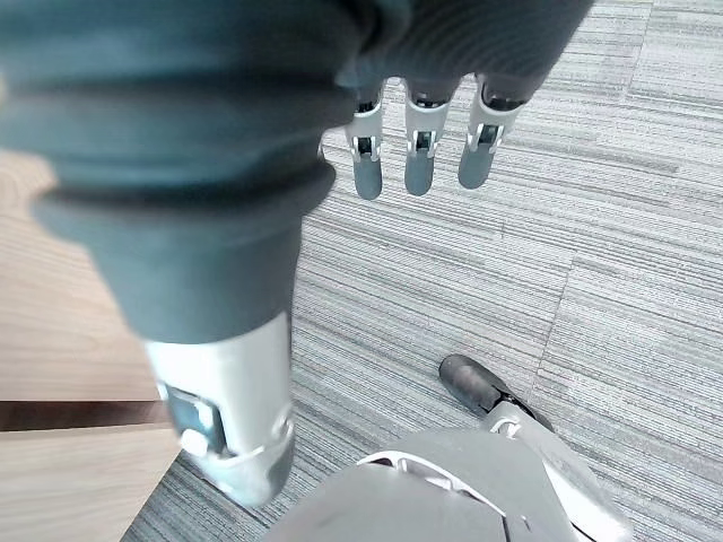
Now determine: the spot at (403, 333) or the spot at (504, 471), which is farther from the camera?
(a) the spot at (403, 333) (b) the spot at (504, 471)
(a) the spot at (403, 333)
Determine the additional camera distance of the spot at (672, 105) over the spot at (677, 509).
(a) 11 centimeters (b) 5 centimeters
(a) 11 centimeters
Check: the spot at (395, 356) nearer than 35 centimeters to camera?
(a) Yes (b) No
(b) No
what is distance of the spot at (359, 444) to the camera
(a) 30 centimeters (b) 59 centimeters
(b) 59 centimeters
Depth estimate for the spot at (299, 402), please.
(a) 237 centimeters (b) 64 centimeters (c) 123 centimeters (d) 33 centimeters
(b) 64 centimeters
